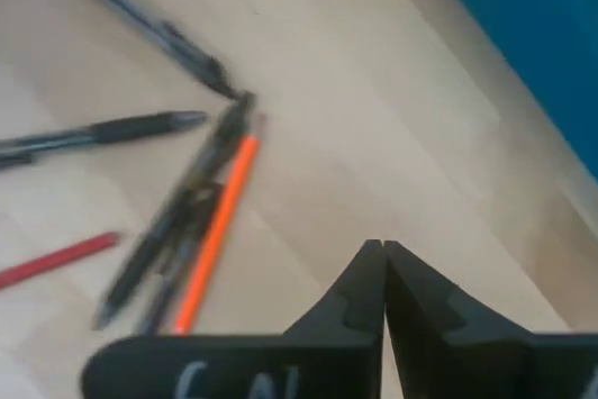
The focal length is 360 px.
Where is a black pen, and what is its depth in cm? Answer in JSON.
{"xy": [222, 144], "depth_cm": 19.4}
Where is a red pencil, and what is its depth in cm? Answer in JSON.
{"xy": [59, 259], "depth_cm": 18.8}
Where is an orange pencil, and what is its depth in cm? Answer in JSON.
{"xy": [196, 289], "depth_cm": 19.1}
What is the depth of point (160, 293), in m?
0.191
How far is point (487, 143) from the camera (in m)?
0.209
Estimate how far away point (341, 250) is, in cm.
20.3
